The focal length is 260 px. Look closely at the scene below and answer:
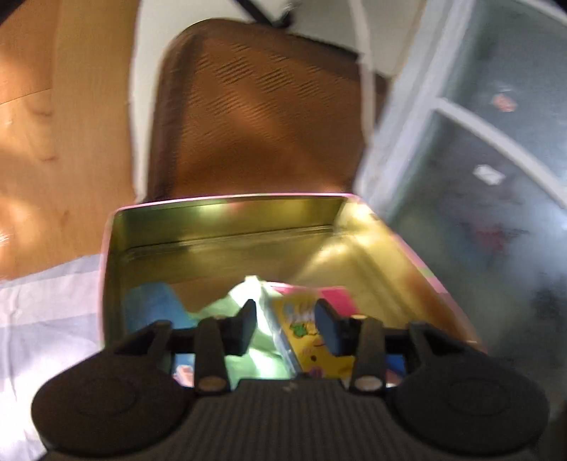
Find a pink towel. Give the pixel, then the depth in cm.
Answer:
[337,294], 29.0 cm

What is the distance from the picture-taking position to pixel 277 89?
0.902ft

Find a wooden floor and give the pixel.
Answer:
(53, 124)

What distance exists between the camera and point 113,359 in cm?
6.1

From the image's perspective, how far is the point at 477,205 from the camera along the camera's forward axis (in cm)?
33.3

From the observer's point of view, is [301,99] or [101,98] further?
[301,99]

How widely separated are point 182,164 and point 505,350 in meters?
0.566

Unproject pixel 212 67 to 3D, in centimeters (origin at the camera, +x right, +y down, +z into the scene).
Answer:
(-8.0, -18.2, 22.1)

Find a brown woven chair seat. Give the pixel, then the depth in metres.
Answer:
(266, 106), 0.285 metres

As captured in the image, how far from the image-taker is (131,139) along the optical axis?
0.246 meters

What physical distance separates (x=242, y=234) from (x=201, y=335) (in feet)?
0.827

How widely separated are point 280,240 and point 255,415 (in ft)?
1.013

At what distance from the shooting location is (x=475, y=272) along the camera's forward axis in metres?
0.353

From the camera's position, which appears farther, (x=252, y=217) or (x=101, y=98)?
(x=252, y=217)

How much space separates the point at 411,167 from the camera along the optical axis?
0.425m

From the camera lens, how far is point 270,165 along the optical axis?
358 millimetres

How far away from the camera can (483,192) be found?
1.050 feet

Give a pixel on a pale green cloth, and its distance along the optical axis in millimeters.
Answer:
[220, 308], 255 millimeters

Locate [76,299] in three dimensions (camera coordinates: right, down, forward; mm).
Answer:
(-224, 59, 205)

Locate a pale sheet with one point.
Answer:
(42,312)

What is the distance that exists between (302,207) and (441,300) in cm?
20.6

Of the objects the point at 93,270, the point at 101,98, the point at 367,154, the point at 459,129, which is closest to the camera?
the point at 101,98
